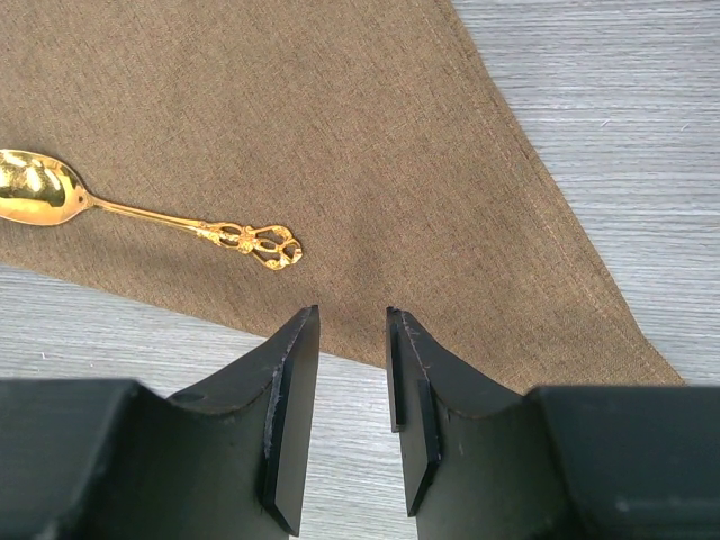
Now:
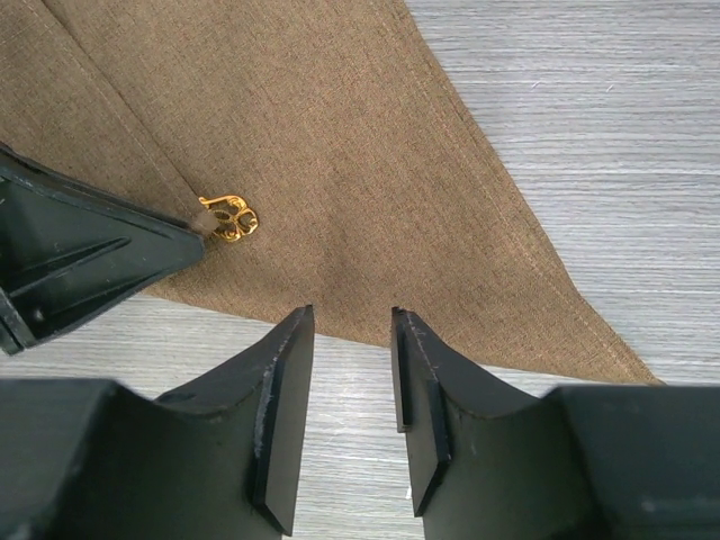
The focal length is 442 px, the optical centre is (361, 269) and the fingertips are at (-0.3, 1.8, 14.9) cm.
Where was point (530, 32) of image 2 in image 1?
[601, 69]
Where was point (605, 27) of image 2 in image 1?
[682, 64]
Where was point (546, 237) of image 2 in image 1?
[611, 279]
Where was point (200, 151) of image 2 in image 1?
[265, 185]
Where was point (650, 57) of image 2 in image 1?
out of view
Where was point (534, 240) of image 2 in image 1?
[599, 281]
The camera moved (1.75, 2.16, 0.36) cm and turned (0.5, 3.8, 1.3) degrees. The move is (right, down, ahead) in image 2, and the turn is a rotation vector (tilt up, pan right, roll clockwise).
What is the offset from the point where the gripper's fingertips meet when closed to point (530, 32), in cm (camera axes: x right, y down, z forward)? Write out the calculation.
Same point in image 1: (601, 69)
Lens distortion: small
With the camera's turn undone = (601, 69) rotated by (-0.5, -3.8, -1.3) degrees = (559, 75)
Disparity in y = 75 - 32 = 43 px
Pixels from centre = 75 - 269 = -194 px
Depth = (focal length * move down - pixels from centre * move ahead) / disparity = (442 * 2.16 - (-194) * 0.36) / 43 = (954.72 - (-69.84)) / 43 = 1024.56 / 43 = 23.8 cm
Right of the camera: about 9.2 cm
Down from the camera: about -13.0 cm
From the fingertips = (right, down, depth) - fingertips = (9.2, -13.0, 23.8) - (-0.3, 1.8, 14.9) = (9.5, -14.8, 8.9) cm
Is that point where the fingertips would close? no
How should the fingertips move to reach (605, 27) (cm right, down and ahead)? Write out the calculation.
Same point in image 1: (682, 64)
Lens distortion: small
With the camera's turn undone = (682, 64) rotated by (-0.5, -3.8, -1.3) degrees = (634, 71)
Disparity in y = 71 - 27 = 44 px
Pixels from centre = 71 - 269 = -198 px
Depth = (focal length * move down - pixels from centre * move ahead) / disparity = (442 * 2.16 - (-198) * 0.36) / 44 = (954.72 - (-71.28)) / 44 = 1026 / 44 = 23.3 cm
Right of the camera: about 13.0 cm
Down from the camera: about -12.9 cm
From the fingertips = (right, down, depth) - fingertips = (13.0, -12.9, 23.3) - (-0.3, 1.8, 14.9) = (13.3, -14.7, 8.4) cm
Is that point where the fingertips would close? no
